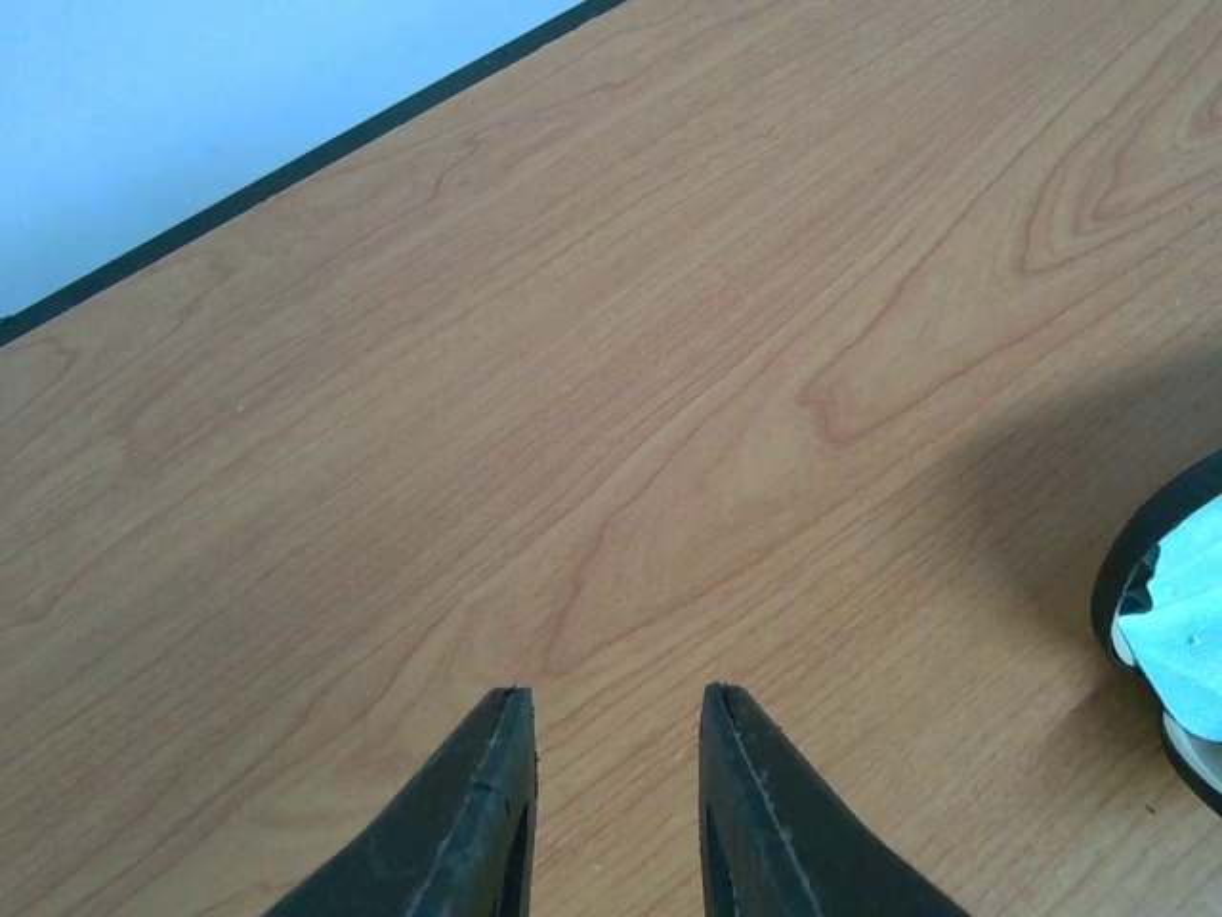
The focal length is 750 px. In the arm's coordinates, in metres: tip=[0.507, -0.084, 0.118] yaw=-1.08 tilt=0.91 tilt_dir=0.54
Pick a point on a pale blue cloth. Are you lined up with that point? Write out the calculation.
Pale blue cloth: pixel (1194, 619)
Spot straight below the gripper: (644, 786)
Offset right in the picture ≈ 0.136 m
Offset up in the picture ≈ 0.035 m
Picture right, in the arm's axes = (cos(yaw), sin(yaw)) = (cos(-1.08), sin(-1.08)) = (0.471, -0.882)
Picture up, in the arm's axes = (-sin(yaw), cos(yaw)) = (0.882, 0.471)
Move = offset right × picture right + offset up × picture up = 0.136 × (0.471, -0.882) + 0.035 × (0.882, 0.471) = (0.095, -0.103) m
Target = tip + move = (0.507, -0.084) + (0.095, -0.103) = (0.602, -0.187) m
Length of the move = √(0.095² + (-0.103)²) = 0.140 m
Lined up (within 0.02 m)? 0.140 ≥ 0.02, so no
